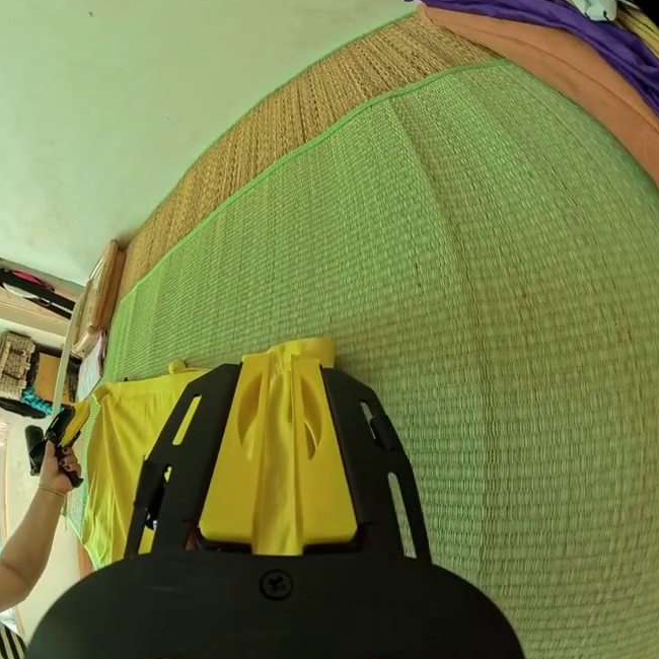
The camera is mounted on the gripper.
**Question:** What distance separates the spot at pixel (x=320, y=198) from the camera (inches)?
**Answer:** Roughly 14.3 inches from the viewpoint.

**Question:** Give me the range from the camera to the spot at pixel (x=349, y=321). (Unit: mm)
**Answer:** The spot at pixel (x=349, y=321) sits about 278 millimeters away.

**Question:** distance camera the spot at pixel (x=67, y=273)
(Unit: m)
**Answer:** Maybe 1.121 meters.

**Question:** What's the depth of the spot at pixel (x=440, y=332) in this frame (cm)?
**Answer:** Roughly 22.0 centimeters.

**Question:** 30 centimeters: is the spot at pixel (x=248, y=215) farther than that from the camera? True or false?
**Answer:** True.

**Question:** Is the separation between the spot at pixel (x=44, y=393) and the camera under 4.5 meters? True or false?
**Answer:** True.

